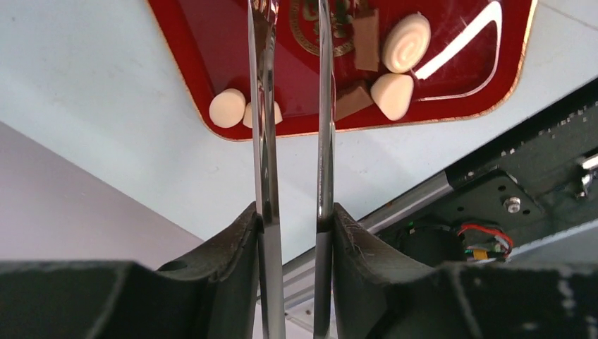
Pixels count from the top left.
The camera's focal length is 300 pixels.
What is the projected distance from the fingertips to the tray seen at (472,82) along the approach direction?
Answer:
around 10.9 centimeters
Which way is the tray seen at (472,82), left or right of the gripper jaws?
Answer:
right
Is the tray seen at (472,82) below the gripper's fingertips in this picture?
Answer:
no
